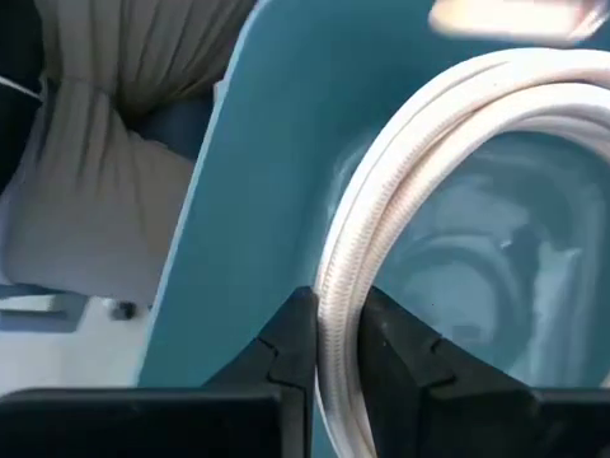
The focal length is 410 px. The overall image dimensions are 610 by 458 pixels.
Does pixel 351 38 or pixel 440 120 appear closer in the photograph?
pixel 440 120

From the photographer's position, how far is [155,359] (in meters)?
0.13

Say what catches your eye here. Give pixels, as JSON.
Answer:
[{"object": "white cable", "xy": [418, 191]}]

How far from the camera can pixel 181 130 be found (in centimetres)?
46.1

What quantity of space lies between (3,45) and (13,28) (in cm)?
2.0

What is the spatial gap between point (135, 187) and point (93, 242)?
6.7 centimetres

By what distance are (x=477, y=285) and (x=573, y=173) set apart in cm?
7.7

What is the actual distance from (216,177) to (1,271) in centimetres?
36.9

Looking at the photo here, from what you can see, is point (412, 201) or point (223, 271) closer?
point (412, 201)

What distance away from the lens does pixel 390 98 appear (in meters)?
0.21

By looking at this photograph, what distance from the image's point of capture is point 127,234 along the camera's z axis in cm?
39.9

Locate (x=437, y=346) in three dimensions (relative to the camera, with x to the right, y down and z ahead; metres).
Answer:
(0.023, 0.020, 0.071)

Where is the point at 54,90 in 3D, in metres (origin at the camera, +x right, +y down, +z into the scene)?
(-0.248, -0.136, 0.395)

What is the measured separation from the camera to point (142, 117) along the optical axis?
465 millimetres

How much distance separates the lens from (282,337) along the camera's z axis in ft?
0.24

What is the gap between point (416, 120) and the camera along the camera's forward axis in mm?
90

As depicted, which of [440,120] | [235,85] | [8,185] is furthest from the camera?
[8,185]

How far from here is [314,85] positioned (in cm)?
18.4
